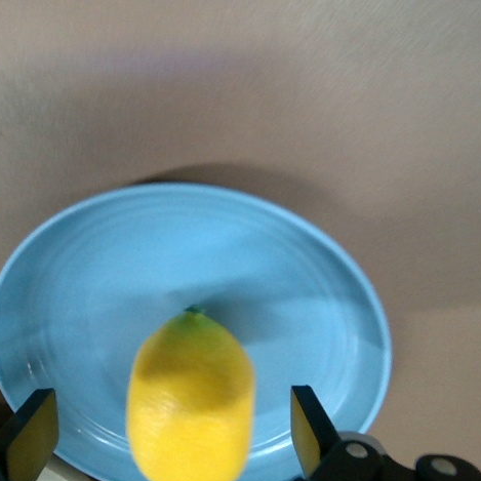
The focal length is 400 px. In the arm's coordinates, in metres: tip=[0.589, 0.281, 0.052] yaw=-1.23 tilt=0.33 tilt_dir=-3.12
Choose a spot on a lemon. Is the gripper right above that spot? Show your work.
Lemon: at (193, 382)
Where the gripper would land: (175, 391)
Gap right in the image ≈ 0.007 m
Gap up in the image ≈ 0.003 m
Image right, in the arm's axes = (cos(yaw), sin(yaw)) = (cos(-1.23), sin(-1.23)) = (0.334, -0.942)
Image up, in the arm's axes = (-sin(yaw), cos(yaw)) = (0.942, 0.334)
Move = gap right × image right + gap up × image up = 0.007 × (0.334, -0.942) + 0.003 × (0.942, 0.334) = (0.005, -0.006) m
New position = tip + move = (0.589, 0.281) + (0.005, -0.006) = (0.594, 0.275) m
Length of the move = √(0.005² + (-0.006)²) = 0.008 m
Lined up (within 0.02 m)? 0.008 < 0.02, so yes
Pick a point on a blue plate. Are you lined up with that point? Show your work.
Blue plate: at (131, 255)
Where the gripper would land: (175, 391)
Gap right in the image ≈ -0.028 m
Gap up in the image ≈ 0.038 m
Image right, in the arm's axes = (cos(yaw), sin(yaw)) = (cos(-1.23), sin(-1.23)) = (0.334, -0.942)
Image up, in the arm's axes = (-sin(yaw), cos(yaw)) = (0.942, 0.334)
Move = gap right × image right + gap up × image up = -0.028 × (0.334, -0.942) + 0.038 × (0.942, 0.334) = (0.026, 0.039) m
New position = tip + move = (0.589, 0.281) + (0.026, 0.039) = (0.615, 0.320) m
Length of the move = √(0.026² + 0.039²) = 0.047 m
Lined up (within 0.02 m)? 0.047 ≥ 0.02, so no
